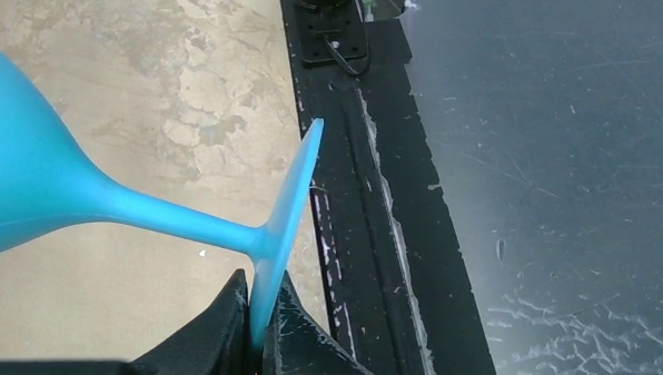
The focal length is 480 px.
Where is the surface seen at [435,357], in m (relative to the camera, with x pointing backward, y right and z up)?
(-0.355, 0.076, -0.125)

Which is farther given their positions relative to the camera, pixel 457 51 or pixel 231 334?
pixel 457 51

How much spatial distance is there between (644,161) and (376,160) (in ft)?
0.781

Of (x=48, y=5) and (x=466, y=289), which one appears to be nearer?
(x=466, y=289)

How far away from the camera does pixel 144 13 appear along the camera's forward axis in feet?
1.776

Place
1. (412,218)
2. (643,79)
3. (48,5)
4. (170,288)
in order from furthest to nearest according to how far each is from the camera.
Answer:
(48,5) → (643,79) → (412,218) → (170,288)

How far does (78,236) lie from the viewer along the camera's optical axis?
400mm

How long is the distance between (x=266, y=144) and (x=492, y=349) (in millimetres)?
261

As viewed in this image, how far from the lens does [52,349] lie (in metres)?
0.350

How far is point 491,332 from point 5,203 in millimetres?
343

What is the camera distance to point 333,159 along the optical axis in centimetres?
44.4

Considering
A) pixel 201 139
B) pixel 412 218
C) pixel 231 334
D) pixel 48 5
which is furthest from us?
pixel 48 5

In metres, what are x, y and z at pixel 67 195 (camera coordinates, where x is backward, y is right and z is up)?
(-0.116, -0.068, -0.002)

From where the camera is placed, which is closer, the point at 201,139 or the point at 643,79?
the point at 201,139

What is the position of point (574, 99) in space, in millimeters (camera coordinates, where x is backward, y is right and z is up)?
(-483, 233, 84)

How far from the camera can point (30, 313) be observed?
0.364 metres

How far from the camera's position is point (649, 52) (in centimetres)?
51.7

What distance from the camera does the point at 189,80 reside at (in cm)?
49.2

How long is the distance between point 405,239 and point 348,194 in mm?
64

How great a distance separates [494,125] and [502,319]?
0.185 m

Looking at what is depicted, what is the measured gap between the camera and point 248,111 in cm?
47.5

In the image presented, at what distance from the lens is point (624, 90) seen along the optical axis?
49.1 cm

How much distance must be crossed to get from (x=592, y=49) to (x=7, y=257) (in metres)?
0.598
